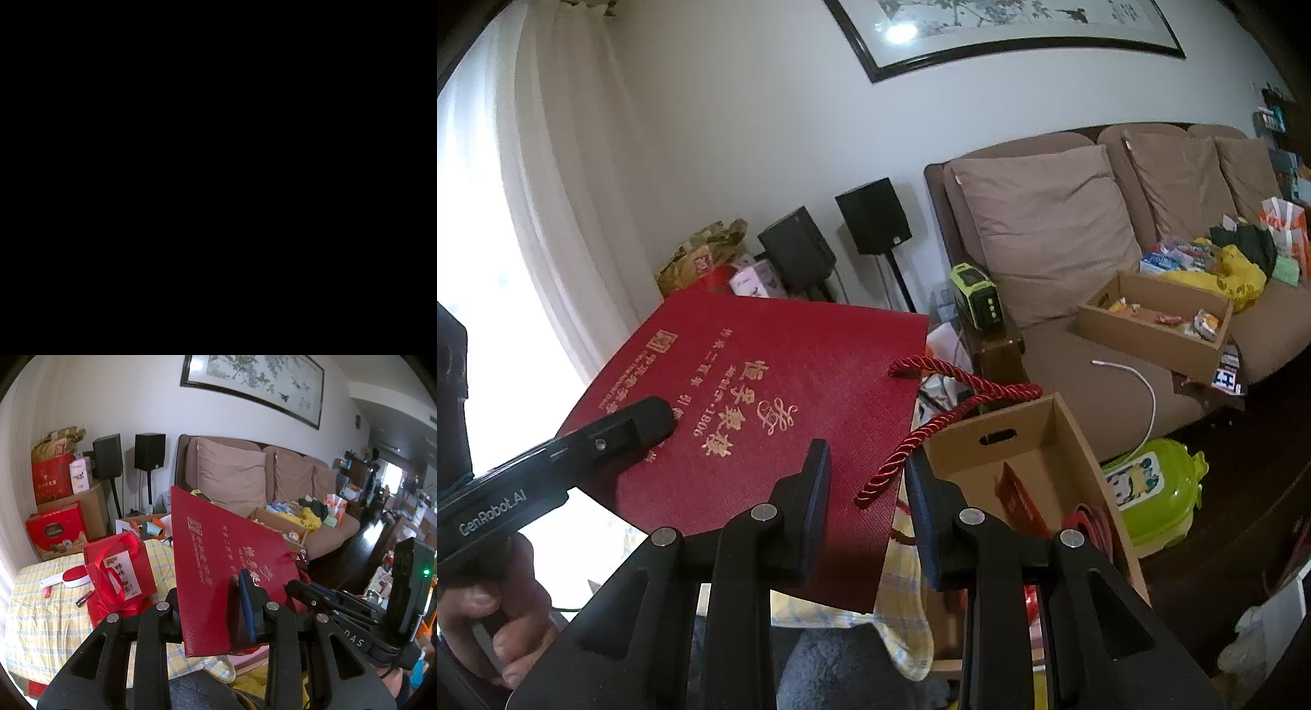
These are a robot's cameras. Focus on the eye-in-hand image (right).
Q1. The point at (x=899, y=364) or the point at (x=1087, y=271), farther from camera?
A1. point at (x=1087, y=271)

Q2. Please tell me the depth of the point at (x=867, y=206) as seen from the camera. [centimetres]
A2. 95.5

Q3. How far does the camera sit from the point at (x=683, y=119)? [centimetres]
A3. 92.2

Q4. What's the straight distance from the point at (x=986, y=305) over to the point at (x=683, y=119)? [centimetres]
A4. 131.5

